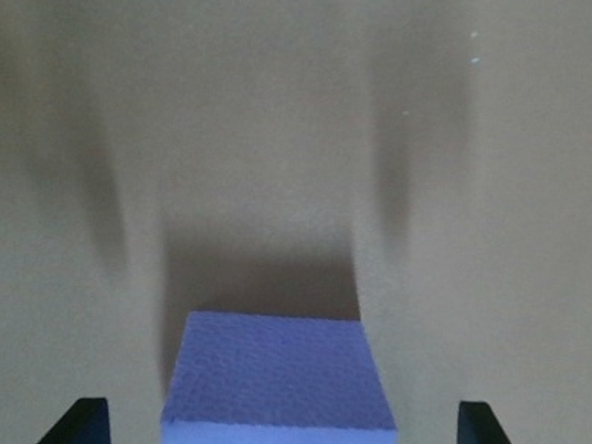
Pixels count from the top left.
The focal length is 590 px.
Estimate depth: the spot at 554,43.
Answer: Roughly 18.3 centimeters.
Hey, which is nearer the camera, the spot at 78,6 or the spot at 522,264?
Answer: I'd say the spot at 78,6.
Taking depth into account, what's the distance between the spot at 333,337 and the spot at 174,397?
Answer: About 5.9 centimeters apart.
Is the spot at 174,397 nearer the camera than the spot at 43,333, or is it the reverse?
Answer: The spot at 174,397 is in front.
Estimate the distance between the camera and the spot at 508,243.
Answer: I'd say 20.3 centimeters.
Work out how far the spot at 333,337 is from the camera's viewpoint.
Answer: Depth: 19.6 centimeters.
